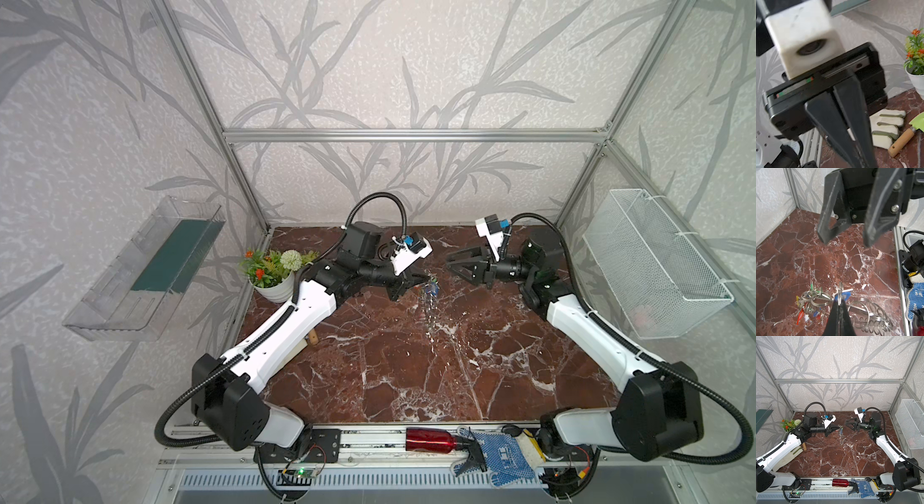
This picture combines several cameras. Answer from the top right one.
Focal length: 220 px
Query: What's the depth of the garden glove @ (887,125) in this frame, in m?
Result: 0.627 meters
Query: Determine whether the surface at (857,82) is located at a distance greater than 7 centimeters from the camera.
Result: Yes
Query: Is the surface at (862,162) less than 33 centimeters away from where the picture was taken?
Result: Yes
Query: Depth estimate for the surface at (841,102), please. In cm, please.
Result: 16.9 centimeters
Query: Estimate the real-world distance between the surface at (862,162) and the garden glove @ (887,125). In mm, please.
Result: 490 millimeters
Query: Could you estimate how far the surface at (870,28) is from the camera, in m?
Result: 0.741 meters
